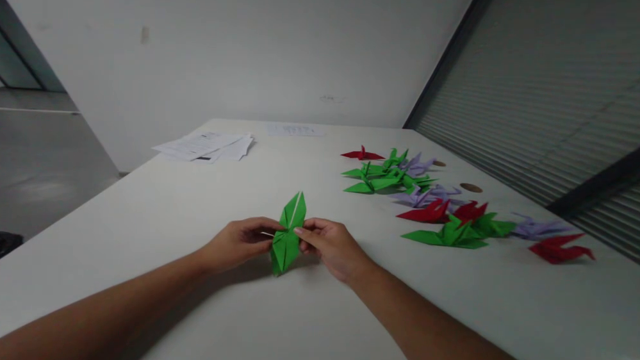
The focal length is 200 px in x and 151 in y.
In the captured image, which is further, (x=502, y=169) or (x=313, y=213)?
(x=502, y=169)

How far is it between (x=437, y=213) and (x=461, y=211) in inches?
3.36

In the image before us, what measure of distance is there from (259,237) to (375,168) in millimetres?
467

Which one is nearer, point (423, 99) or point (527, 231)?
point (527, 231)

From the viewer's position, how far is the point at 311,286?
346 millimetres

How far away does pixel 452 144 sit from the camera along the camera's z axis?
980 millimetres

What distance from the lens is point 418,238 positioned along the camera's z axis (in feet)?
1.57

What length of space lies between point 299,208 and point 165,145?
2.115 feet

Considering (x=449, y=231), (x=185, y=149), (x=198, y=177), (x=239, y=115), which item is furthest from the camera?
(x=239, y=115)

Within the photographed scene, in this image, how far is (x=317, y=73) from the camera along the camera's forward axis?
110.9 centimetres

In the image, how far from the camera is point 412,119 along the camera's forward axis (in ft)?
4.02

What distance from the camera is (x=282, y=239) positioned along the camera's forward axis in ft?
1.12

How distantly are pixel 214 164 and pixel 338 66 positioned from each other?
40.29 inches

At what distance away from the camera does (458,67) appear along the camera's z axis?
100.1cm

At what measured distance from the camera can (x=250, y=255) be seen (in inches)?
11.88

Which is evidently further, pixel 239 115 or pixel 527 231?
pixel 239 115

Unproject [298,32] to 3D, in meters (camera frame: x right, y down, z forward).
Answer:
(-0.116, -1.049, 1.007)

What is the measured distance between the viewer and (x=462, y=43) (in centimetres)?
97.3

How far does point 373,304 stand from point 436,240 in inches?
9.56

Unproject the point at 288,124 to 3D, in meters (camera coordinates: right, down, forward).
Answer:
(-0.165, -0.385, 1.015)

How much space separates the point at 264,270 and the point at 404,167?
568 millimetres

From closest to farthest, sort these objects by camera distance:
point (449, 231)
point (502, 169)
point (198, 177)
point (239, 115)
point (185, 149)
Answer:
1. point (449, 231)
2. point (198, 177)
3. point (185, 149)
4. point (502, 169)
5. point (239, 115)

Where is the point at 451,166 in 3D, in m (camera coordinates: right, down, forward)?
(0.467, -0.069, 0.833)
